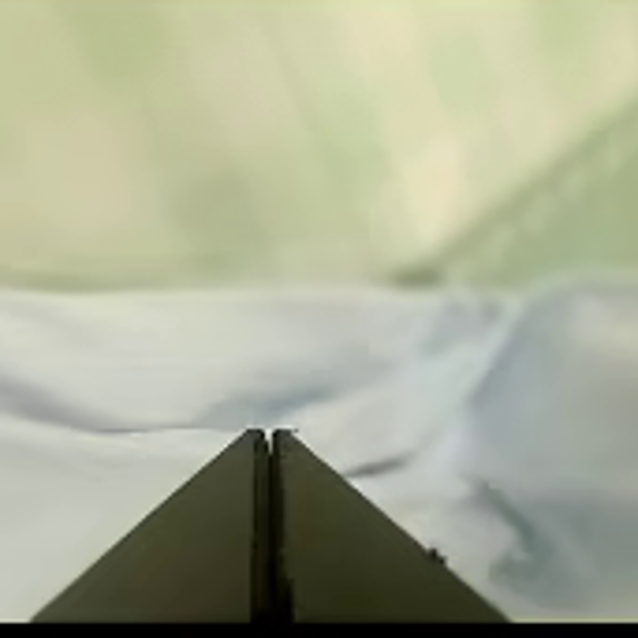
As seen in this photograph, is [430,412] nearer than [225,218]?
No

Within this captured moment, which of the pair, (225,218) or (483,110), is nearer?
(225,218)

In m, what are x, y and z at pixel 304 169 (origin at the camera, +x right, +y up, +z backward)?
(-0.006, 0.062, -0.374)

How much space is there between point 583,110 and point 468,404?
6.69 inches

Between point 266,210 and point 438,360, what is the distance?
0.406ft

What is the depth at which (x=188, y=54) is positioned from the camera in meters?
0.334

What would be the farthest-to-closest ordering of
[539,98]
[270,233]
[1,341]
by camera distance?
[539,98]
[270,233]
[1,341]

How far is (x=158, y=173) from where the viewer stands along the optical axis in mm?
334

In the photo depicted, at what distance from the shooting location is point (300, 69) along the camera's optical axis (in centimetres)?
36.6

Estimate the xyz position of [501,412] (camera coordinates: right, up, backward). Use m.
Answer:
(0.094, -0.048, -0.464)

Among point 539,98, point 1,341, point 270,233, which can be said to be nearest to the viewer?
point 1,341

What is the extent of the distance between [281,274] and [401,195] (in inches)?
2.89

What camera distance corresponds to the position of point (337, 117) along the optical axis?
0.381 meters

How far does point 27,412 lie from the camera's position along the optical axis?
1.035ft

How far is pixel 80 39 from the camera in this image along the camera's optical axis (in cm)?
30.8

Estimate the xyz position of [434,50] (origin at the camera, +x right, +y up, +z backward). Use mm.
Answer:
(52, 122, -410)

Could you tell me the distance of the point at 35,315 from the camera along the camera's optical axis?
1.025ft

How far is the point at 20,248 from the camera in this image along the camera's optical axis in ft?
1.003

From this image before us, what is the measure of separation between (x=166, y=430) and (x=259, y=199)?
0.327ft

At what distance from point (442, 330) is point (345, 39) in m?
0.144

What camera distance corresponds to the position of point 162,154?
13.14 inches

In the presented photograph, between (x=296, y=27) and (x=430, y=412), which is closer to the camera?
(x=296, y=27)

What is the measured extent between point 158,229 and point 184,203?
1.5 centimetres
